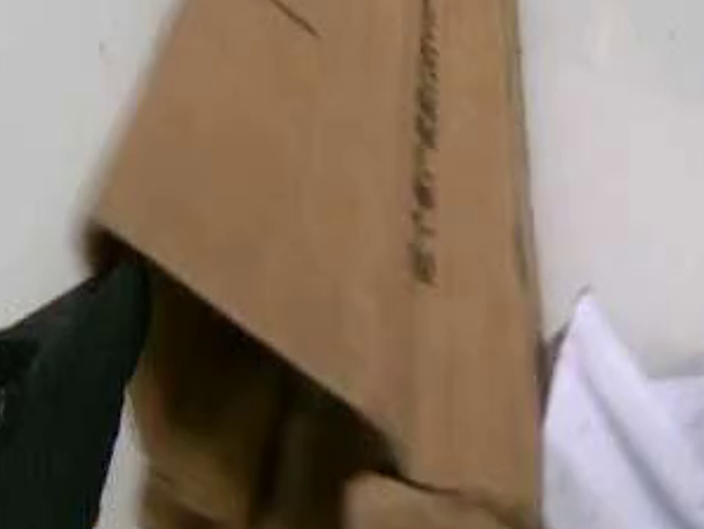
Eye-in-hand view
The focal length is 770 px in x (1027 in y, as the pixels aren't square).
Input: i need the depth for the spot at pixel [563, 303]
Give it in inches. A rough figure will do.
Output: Maybe 8 in.
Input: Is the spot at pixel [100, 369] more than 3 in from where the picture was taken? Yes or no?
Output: Yes.
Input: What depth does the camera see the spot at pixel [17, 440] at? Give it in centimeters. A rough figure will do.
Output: I'd estimate 8 cm.
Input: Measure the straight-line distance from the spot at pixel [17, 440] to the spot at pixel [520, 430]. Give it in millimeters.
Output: Straight line: 107 mm.
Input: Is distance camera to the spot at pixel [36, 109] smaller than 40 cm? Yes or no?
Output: Yes.
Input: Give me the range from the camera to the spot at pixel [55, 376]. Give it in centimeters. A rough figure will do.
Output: Close to 9 cm.
